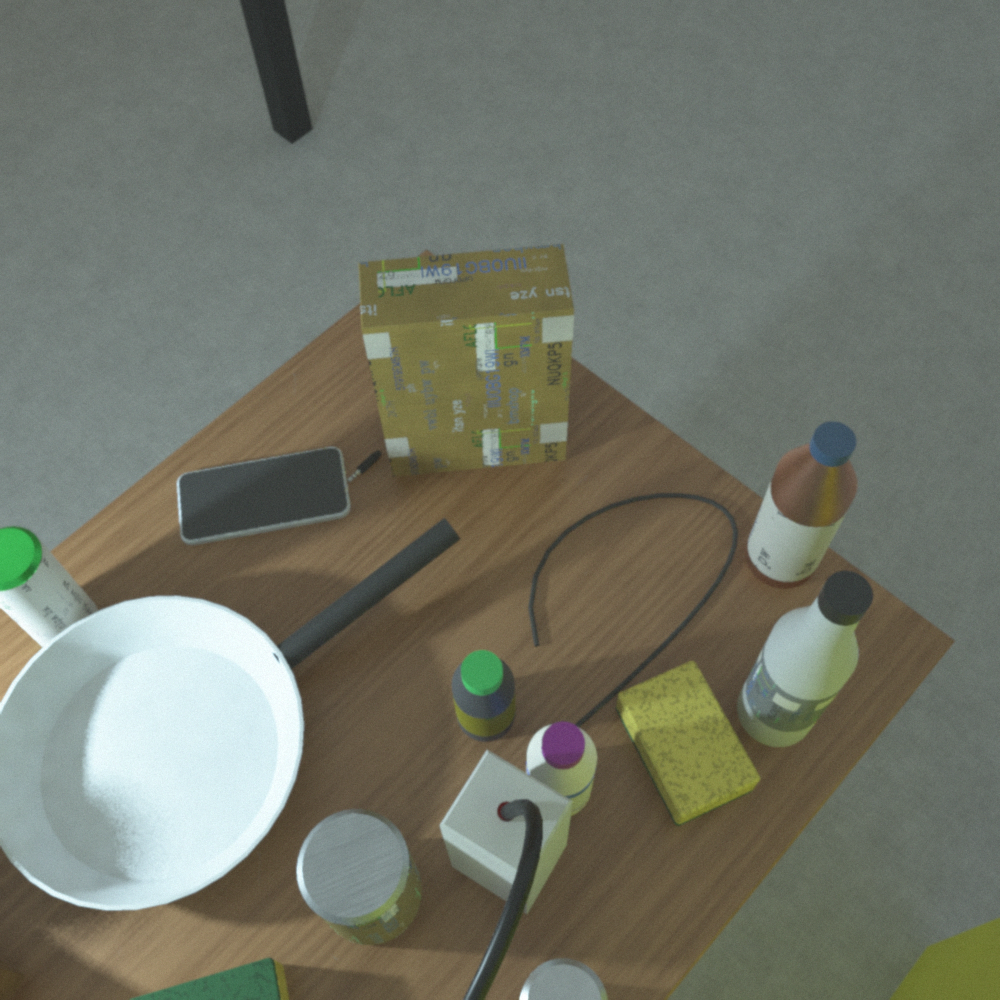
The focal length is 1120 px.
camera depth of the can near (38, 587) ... 83 cm
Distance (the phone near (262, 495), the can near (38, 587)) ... 21 cm
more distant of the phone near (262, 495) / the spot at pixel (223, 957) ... The phone near (262, 495)
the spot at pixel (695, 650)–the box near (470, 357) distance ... 30 cm
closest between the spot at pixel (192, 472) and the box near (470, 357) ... The box near (470, 357)
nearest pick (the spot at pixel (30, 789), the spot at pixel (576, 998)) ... The spot at pixel (576, 998)
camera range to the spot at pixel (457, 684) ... 82 cm
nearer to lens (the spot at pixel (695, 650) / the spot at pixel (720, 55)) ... The spot at pixel (695, 650)
